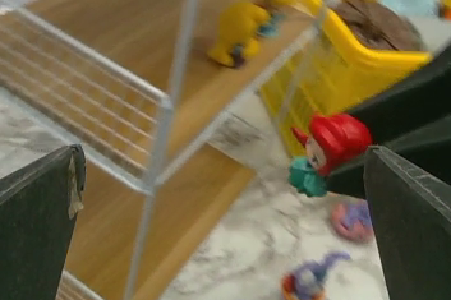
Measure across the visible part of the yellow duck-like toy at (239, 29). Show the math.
Real size ≈ 5.7 cm
Opposite edges: (226, 66), (250, 2)
Size in the image = √((250 - 226)² + (66 - 2)²) = 68 px
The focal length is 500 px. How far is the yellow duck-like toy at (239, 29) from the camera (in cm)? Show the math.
Distance from the camera = focal length × real size / size in the image = 500 × 5.7 / 68 = 41.9 cm
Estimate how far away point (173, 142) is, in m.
0.34
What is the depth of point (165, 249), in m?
0.54
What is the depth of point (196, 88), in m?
0.39
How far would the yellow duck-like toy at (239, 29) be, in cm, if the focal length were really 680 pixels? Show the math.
Distance from the camera = focal length × real size / size in the image = 680 × 5.7 / 68 = 57.0 cm
